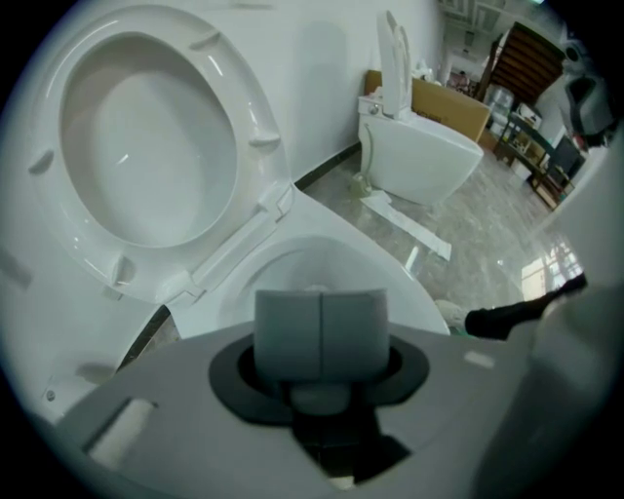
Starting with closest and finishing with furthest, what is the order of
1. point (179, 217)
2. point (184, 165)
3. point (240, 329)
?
point (240, 329) → point (184, 165) → point (179, 217)

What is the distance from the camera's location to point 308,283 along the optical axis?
14.82 inches

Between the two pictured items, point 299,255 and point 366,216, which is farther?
point 366,216

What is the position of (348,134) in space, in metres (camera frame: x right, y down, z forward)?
(0.249, -0.780, 0.874)

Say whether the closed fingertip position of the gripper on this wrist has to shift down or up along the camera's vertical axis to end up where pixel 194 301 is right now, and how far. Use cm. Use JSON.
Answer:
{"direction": "down", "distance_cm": 4.4}

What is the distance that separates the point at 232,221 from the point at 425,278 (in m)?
0.738

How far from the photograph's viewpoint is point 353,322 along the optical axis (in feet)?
0.202

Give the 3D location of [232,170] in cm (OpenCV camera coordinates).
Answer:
(-11.2, -10.4, 17.7)

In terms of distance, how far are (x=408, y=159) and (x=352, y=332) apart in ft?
2.745

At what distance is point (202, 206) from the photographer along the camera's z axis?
203 millimetres

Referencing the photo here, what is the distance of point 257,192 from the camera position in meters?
0.234

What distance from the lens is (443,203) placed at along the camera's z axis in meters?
0.756

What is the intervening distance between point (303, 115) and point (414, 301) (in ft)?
2.708

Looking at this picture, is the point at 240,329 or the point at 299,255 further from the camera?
the point at 299,255

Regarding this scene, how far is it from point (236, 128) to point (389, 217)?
768mm

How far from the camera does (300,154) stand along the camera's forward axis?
71.2 centimetres

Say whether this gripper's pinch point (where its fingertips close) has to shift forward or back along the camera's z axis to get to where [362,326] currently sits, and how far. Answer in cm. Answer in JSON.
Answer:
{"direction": "back", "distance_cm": 4.9}

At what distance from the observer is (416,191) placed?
699mm

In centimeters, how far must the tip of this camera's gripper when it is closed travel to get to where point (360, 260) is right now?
14.6

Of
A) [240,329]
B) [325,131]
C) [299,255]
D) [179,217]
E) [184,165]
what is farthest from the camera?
[325,131]

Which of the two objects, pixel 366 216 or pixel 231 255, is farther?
pixel 366 216

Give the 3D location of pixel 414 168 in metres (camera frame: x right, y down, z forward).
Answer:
(0.513, -0.389, 0.606)

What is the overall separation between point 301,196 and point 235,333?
28.3 centimetres

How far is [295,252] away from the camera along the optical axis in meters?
0.287

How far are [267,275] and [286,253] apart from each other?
0.089m

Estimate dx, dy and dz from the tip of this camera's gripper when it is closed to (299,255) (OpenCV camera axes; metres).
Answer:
(-0.035, -0.032, 0.185)

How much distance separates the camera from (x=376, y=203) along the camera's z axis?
0.779m
